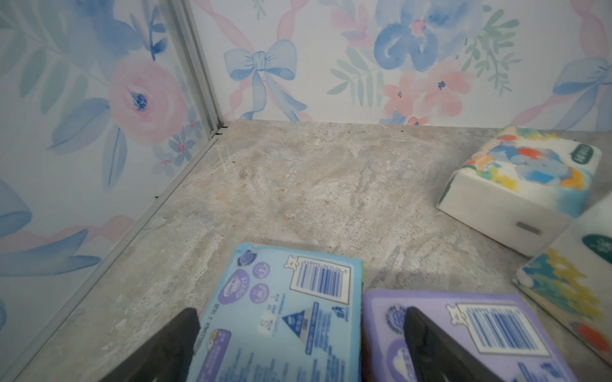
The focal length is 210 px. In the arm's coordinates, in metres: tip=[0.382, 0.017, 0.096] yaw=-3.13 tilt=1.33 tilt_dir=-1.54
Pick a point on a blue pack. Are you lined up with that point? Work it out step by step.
Blue pack: pixel (265, 330)
Where the gripper would land if it went straight down: (305, 339)
Offset right in the picture ≈ -0.022 m
Offset up in the picture ≈ 0.004 m
Picture right, in the arm's axes = (cos(yaw), sin(yaw)) = (cos(-3.13), sin(-3.13)) = (-1.000, -0.012)
Picture up, in the arm's axes = (-sin(yaw), cos(yaw)) = (0.012, -1.000)
Move = offset right * picture right + offset up * picture up = -0.022 * (-1.000, -0.012) + 0.004 * (0.012, -1.000) = (0.022, -0.004) m
Goal = tip + move = (0.382, 0.017) + (0.022, -0.004) = (0.404, 0.013) m
Distance to move = sqrt(0.022^2 + (-0.004)^2) = 0.022 m
Lined up (within 0.02 m)? 0.022 >= 0.02, so no
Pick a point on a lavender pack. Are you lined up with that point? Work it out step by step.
Lavender pack: pixel (490, 317)
Where the gripper would land if it went straight down: (305, 339)
Offset right in the picture ≈ 0.102 m
Offset up in the picture ≈ 0.009 m
Picture right, in the arm's axes = (cos(yaw), sin(yaw)) = (cos(-3.13), sin(-3.13)) = (-1.000, -0.012)
Picture up, in the arm's axes = (-sin(yaw), cos(yaw)) = (0.012, -1.000)
Move = offset right * picture right + offset up * picture up = 0.102 * (-1.000, -0.012) + 0.009 * (0.012, -1.000) = (-0.102, -0.010) m
Goal = tip + move = (0.382, 0.017) + (-0.102, -0.010) = (0.280, 0.007) m
Distance to move = sqrt((-0.102)^2 + (-0.010)^2) = 0.102 m
Lined up (within 0.02 m)? 0.102 >= 0.02, so no
